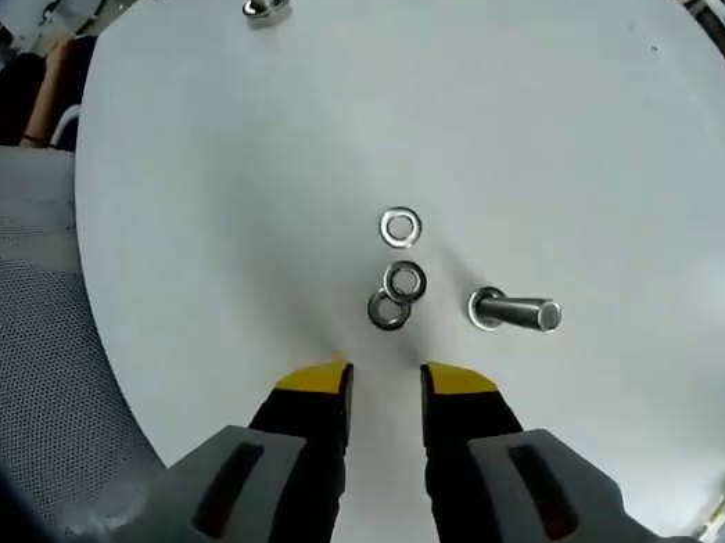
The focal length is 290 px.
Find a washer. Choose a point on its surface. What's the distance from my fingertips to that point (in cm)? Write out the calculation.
Where the fingertips would meet: pixel (398, 357), depth ≈ 12.8 cm
Washer: pixel (398, 212), depth ≈ 13.4 cm
Forward = object depth - fingertip depth = 13.4 - 12.8 = 0.6 cm
Right of the fingertips ≈ 0.0 cm
Down from the fingertips ≈ -6.7 cm
Total distance = sqrt(forward^2 + right^2 + down^2) = sqrt(0.6^2 + 0.0^2 + (-6.7)^2) = 6.7 cm
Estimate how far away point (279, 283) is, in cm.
13.0
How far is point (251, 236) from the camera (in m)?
0.135
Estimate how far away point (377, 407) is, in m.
0.118
